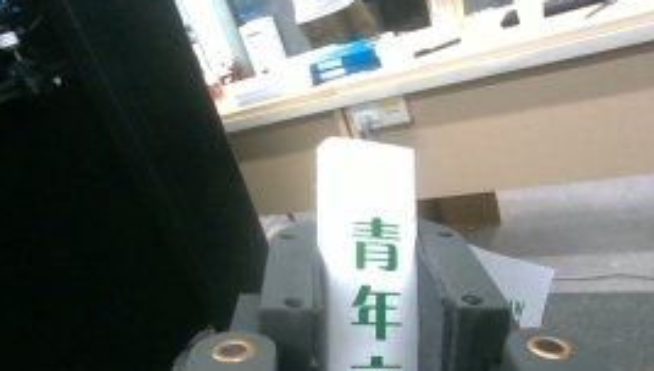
the long desk located at 582,59 distance from lens ... 1.29m
point 37,362 distance from viewpoint ... 1.24m
camera depth of point 76,242 ... 1.35m
